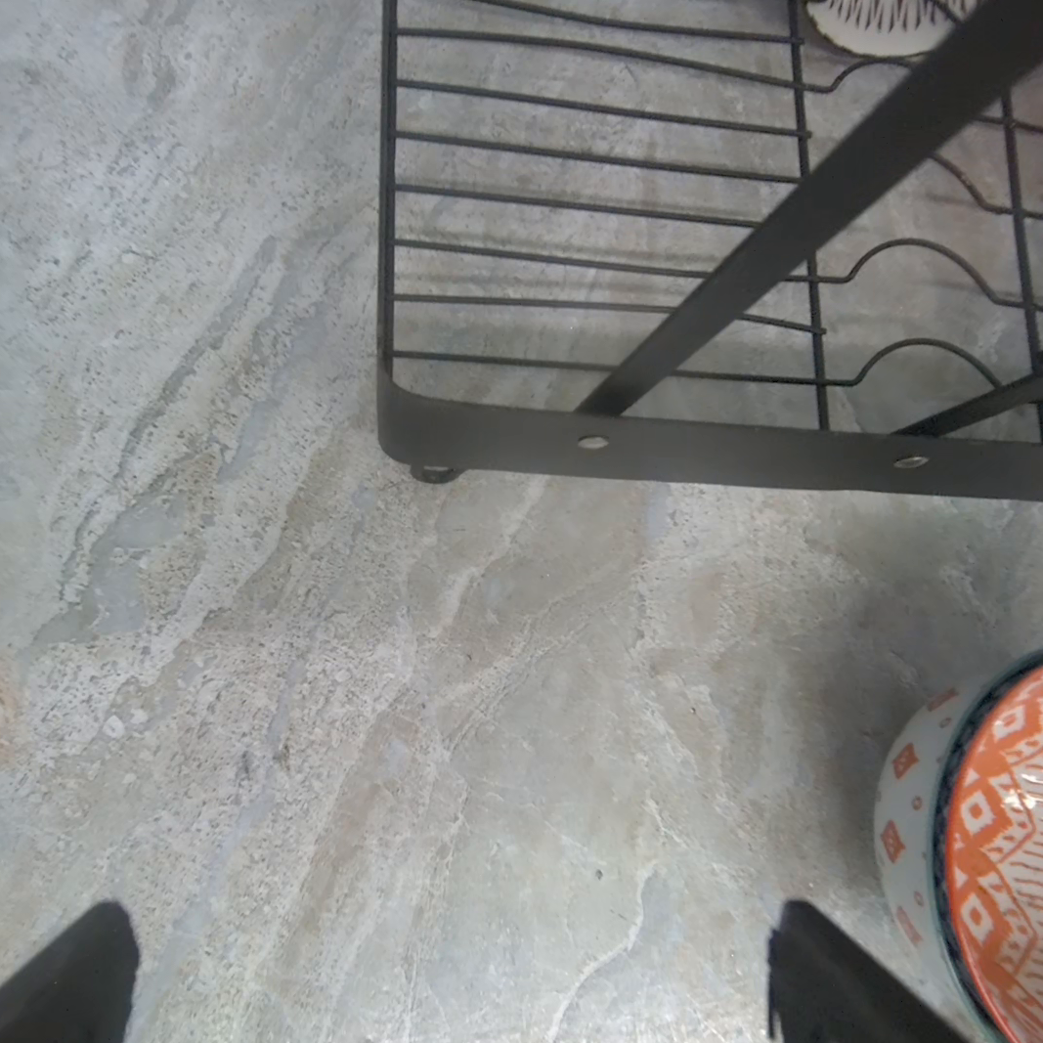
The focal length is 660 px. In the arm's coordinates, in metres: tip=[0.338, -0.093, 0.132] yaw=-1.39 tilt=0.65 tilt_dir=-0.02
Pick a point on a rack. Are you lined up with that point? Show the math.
Rack: pixel (1025, 266)
Going straight down, the gripper lands at: (400, 788)
Error right in the image ≈ 0.254 m
Error up in the image ≈ 0.188 m
Image right, in the arm's axes = (cos(yaw), sin(yaw)) = (cos(-1.39), sin(-1.39)) = (0.180, -0.984)
Image up, in the arm's axes = (-sin(yaw), cos(yaw)) = (0.984, 0.180)
Move = error right * image right + error up * image up = 0.254 * (0.180, -0.984) + 0.188 * (0.984, 0.180) = (0.231, -0.216) m
New position = tip + move = (0.338, -0.093) + (0.231, -0.216) = (0.569, -0.309) m
Length of the move = sqrt(0.231^2 + (-0.216)^2) = 0.316 m
Lined up (within 0.02 m)? 0.316 >= 0.02, so no
